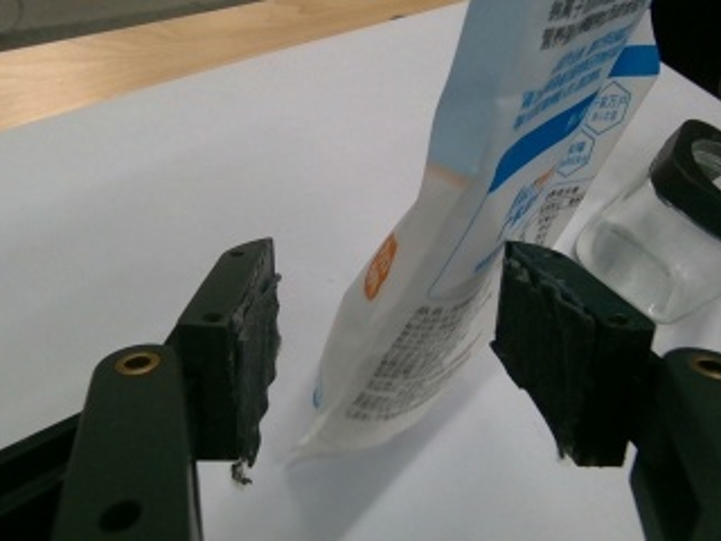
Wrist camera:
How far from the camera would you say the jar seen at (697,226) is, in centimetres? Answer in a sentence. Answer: The camera is separated from the jar seen at (697,226) by 24.7 cm.
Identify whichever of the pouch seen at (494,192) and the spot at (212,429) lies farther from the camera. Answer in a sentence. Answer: Of the two, the pouch seen at (494,192) and the spot at (212,429), the farther is the pouch seen at (494,192).
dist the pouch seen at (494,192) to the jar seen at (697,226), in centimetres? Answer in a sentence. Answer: A string stretched from the pouch seen at (494,192) to the jar seen at (697,226) would measure 19.7 cm.
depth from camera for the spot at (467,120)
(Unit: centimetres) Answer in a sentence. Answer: In camera coordinates, the spot at (467,120) has a depth of 9.4 cm.
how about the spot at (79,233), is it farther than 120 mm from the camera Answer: yes
